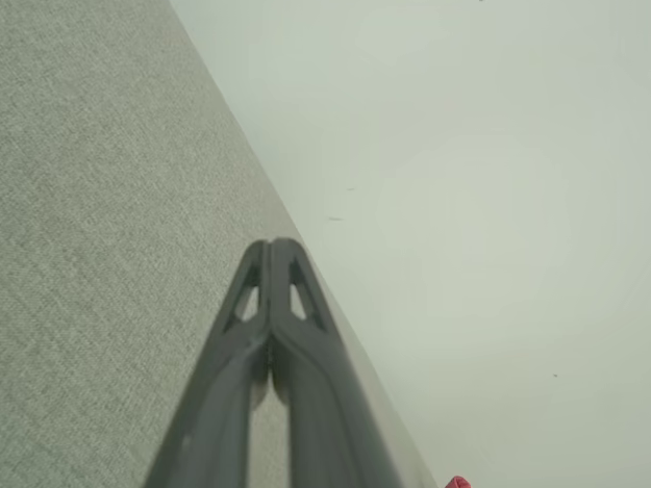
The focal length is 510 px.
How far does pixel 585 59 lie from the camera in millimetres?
581

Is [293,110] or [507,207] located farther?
[507,207]

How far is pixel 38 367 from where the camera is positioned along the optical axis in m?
0.170

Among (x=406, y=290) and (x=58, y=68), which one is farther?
(x=406, y=290)

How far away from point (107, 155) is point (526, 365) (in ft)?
2.407

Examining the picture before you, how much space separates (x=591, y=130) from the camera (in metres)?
0.622

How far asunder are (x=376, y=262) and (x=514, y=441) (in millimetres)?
445

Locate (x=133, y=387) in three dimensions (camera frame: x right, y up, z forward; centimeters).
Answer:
(-8.4, -6.3, 21.2)

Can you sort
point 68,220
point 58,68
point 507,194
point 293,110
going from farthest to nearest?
point 507,194
point 293,110
point 58,68
point 68,220

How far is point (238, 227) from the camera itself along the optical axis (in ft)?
1.273

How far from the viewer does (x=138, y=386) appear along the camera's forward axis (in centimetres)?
21.5

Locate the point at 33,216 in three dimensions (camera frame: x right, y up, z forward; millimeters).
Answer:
(-116, 11, 188)

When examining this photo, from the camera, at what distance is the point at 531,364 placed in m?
0.807

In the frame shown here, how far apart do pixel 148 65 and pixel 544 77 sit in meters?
0.445

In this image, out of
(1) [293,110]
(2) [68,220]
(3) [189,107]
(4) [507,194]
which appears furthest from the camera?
(4) [507,194]

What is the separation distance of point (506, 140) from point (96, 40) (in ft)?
1.599

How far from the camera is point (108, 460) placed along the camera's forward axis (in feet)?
0.616

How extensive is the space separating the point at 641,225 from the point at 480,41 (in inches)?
13.02

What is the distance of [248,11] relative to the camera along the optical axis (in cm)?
53.8

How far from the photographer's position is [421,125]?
61.1 centimetres

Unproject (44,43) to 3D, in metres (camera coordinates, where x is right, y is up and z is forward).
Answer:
(-0.141, 0.102, 0.236)

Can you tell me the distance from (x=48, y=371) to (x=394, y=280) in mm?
584

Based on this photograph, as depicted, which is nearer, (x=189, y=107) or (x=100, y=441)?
(x=100, y=441)
